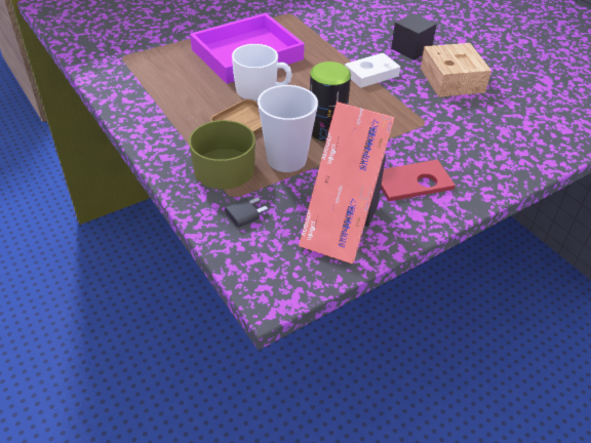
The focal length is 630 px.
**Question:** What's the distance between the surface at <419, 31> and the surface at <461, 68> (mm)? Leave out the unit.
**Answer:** 133

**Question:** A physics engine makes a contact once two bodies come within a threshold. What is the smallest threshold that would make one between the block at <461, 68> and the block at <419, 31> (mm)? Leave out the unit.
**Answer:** 32

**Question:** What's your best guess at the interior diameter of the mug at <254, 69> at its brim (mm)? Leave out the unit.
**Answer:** 77

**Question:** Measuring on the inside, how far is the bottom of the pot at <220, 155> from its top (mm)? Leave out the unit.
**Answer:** 54

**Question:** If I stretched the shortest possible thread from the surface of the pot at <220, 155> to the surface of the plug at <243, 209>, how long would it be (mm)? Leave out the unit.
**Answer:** 39

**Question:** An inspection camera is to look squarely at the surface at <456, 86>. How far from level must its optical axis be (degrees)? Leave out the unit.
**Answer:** 0

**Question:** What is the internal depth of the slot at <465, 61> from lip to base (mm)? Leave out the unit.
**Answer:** 6

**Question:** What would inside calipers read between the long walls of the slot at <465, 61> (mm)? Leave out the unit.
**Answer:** 25

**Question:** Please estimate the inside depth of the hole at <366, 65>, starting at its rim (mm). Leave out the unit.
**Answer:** 11

